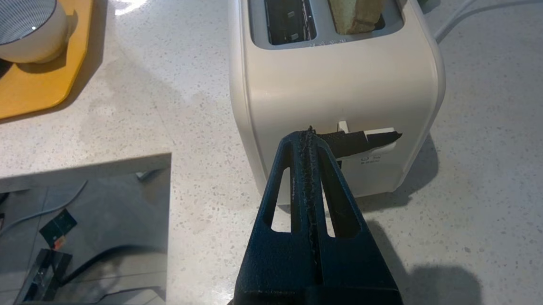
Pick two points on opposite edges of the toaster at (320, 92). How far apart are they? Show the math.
Actual size ≈ 12.1 cm
Endpoints: (230, 92), (444, 92)
Apparent size = 444 − 230 = 214 px
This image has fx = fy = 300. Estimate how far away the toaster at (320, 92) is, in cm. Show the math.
Depth = focal length × actual size / apparent size = 300 × 12.1 / 214 = 17.0 cm
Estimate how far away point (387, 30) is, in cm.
18.1
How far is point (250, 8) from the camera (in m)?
0.21
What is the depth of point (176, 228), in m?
0.32
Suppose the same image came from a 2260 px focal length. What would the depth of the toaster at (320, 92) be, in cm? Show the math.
Depth = focal length × actual size / apparent size = 2260 × 12.1 / 214 = 127.8 cm
